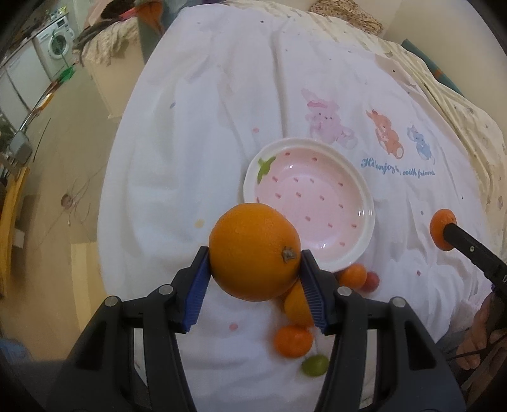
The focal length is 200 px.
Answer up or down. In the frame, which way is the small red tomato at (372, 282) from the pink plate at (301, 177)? Down.
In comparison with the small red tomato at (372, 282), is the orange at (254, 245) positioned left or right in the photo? Left.
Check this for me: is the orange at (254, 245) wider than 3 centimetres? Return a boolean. True
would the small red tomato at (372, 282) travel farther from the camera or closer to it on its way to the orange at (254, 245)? Closer.
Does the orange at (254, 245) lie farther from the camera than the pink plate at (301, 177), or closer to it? Closer.
